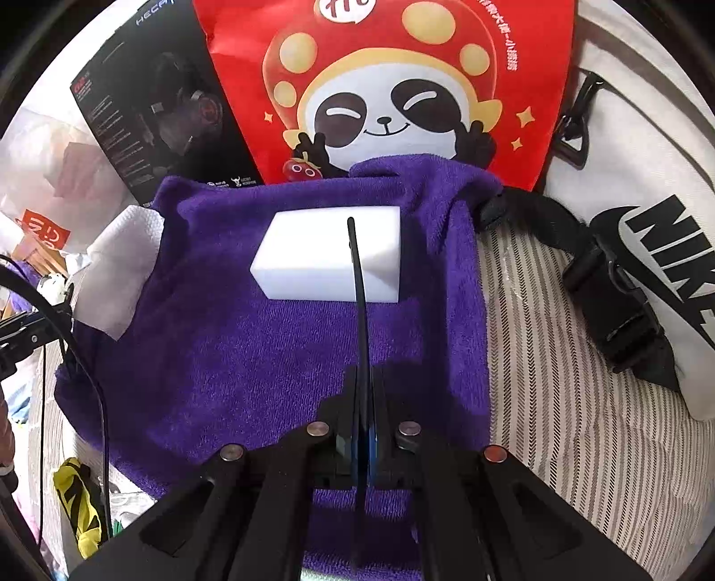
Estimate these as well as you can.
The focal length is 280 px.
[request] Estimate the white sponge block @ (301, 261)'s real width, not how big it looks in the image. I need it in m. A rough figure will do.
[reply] 0.05m
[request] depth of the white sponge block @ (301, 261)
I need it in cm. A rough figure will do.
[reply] 14cm
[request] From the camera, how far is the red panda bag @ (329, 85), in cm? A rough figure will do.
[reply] 13cm
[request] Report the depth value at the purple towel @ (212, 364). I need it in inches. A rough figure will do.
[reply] 6in
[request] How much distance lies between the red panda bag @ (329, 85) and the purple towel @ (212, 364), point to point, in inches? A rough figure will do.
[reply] 7in
